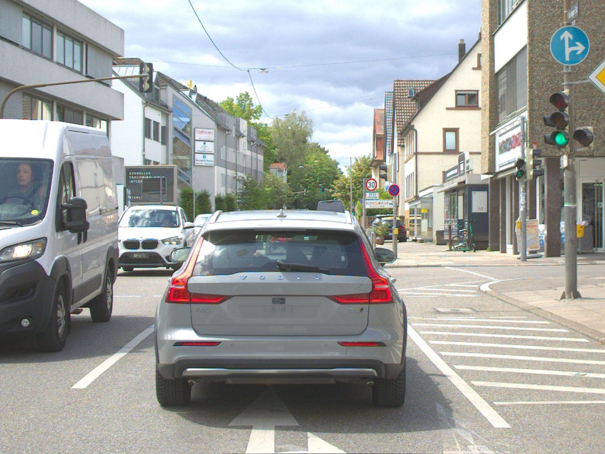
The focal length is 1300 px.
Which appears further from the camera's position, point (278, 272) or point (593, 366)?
point (593, 366)

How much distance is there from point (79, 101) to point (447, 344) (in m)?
51.9

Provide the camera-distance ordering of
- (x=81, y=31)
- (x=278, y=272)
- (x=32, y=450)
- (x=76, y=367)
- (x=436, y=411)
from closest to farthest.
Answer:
(x=32, y=450)
(x=436, y=411)
(x=278, y=272)
(x=76, y=367)
(x=81, y=31)

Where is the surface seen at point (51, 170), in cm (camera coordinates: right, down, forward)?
(-285, -63, 1478)

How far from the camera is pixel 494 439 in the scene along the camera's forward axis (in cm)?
860

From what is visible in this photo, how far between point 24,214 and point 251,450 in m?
6.26

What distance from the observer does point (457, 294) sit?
22.4m

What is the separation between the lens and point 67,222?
13746 millimetres

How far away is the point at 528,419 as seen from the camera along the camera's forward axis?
9565 mm

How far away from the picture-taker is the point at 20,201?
15.1 metres

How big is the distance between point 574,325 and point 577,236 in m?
22.9

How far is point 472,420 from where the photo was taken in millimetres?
9351

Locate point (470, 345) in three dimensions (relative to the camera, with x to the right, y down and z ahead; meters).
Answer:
(1.86, 1.30, 14.31)

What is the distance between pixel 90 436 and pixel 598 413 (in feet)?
12.3

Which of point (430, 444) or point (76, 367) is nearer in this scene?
point (430, 444)

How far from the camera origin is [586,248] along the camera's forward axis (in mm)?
38623

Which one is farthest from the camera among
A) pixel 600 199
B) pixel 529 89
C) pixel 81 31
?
pixel 81 31

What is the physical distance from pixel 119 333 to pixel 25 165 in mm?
2498

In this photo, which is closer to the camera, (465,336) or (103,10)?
(465,336)

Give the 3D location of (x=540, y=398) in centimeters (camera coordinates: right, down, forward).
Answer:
(191, 137, 1041)

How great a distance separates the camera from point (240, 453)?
319 inches

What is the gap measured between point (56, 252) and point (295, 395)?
5.16 m

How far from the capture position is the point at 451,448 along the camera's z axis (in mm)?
8320
